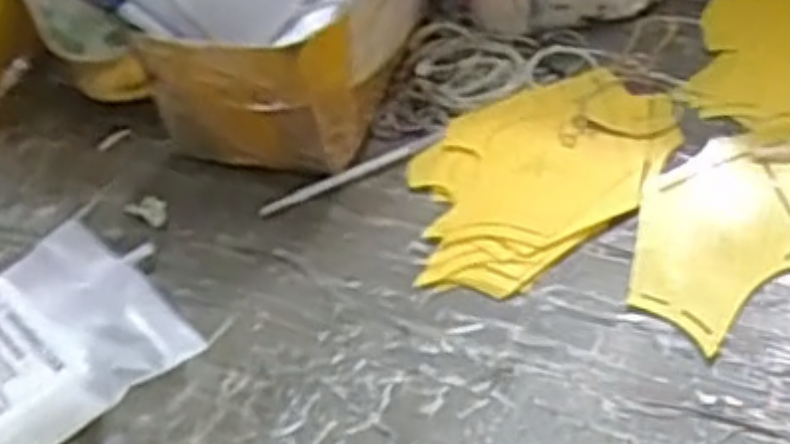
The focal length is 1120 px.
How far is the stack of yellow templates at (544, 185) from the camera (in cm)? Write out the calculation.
Opposite edges: (416, 280), (673, 102)
Actual size ≈ 16.5 cm
Size in the image = √((673 − 416)² + (280 − 102)²) = 313 px
Distance = focal length × actual size / size in the image = 1120 × 16.5 / 313 = 59.0 cm
